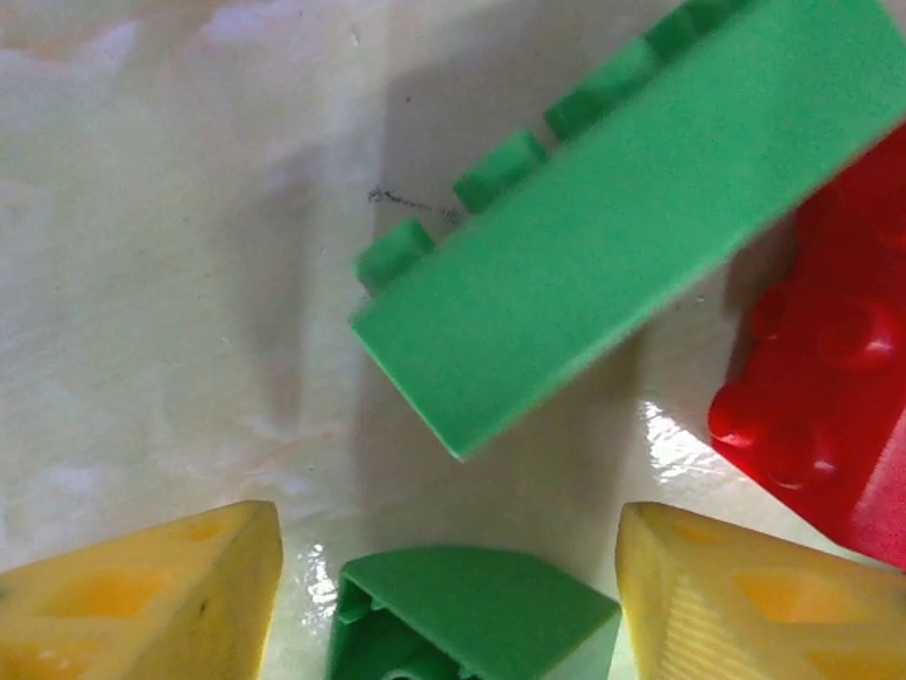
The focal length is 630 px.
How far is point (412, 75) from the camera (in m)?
0.091
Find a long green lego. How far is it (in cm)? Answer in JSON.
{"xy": [649, 188], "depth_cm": 6.4}
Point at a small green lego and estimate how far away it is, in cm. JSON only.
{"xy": [472, 617], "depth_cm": 8.6}
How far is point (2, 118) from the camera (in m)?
0.088
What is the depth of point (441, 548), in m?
0.101
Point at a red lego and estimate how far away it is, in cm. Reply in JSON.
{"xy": [854, 363], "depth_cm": 7.4}
